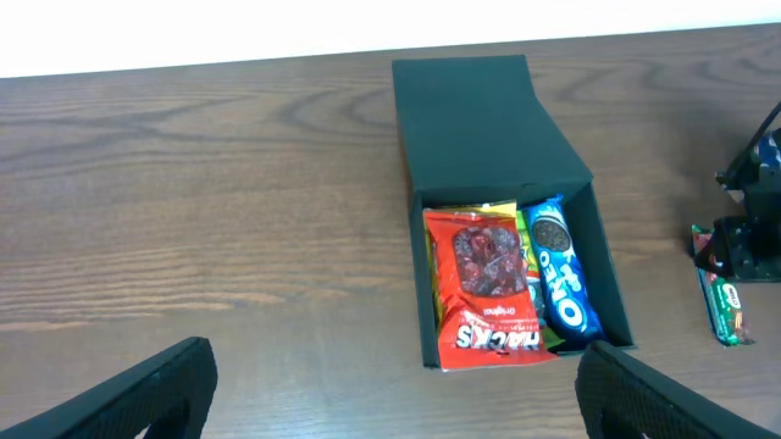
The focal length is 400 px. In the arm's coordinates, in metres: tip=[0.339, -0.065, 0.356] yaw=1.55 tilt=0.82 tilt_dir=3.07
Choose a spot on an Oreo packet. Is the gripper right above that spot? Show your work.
Oreo packet: at (574, 321)
Where the gripper would land: (375, 368)
Gap right in the picture ≈ 0.211 m
Gap up in the picture ≈ 0.047 m
Picture right, in the arm's axes = (cos(yaw), sin(yaw)) = (cos(1.55), sin(1.55)) = (0.021, 1.000)
Picture up, in the arm's axes = (-sin(yaw), cos(yaw)) = (-1.000, 0.021)
Move = gap right × picture right + gap up × picture up = 0.211 × (0.021, 1.000) + 0.047 × (-1.000, 0.021) = (-0.043, 0.212) m
New position = tip + move = (0.339, -0.065) + (-0.043, 0.212) = (0.296, 0.147) m
Distance to move = √((-0.043)² + 0.212²) = 0.216 m
Lined up (within 0.02 m)? 0.216 ≥ 0.02, so no
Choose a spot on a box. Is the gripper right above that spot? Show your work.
Box: at (489, 153)
Where the gripper would land: (375, 368)
Gap right in the picture ≈ 0.127 m
Gap up in the picture ≈ 0.236 m
Picture right, in the arm's axes = (cos(yaw), sin(yaw)) = (cos(1.55), sin(1.55)) = (0.021, 1.000)
Picture up, in the arm's axes = (-sin(yaw), cos(yaw)) = (-1.000, 0.021)
Move = gap right × picture right + gap up × picture up = 0.127 × (0.021, 1.000) + 0.236 × (-1.000, 0.021) = (-0.233, 0.132) m
New position = tip + move = (0.339, -0.065) + (-0.233, 0.132) = (0.106, 0.067) m
Distance to move = √((-0.233)² + 0.132²) = 0.268 m
Lined up (within 0.02 m)? 0.268 ≥ 0.02, so no
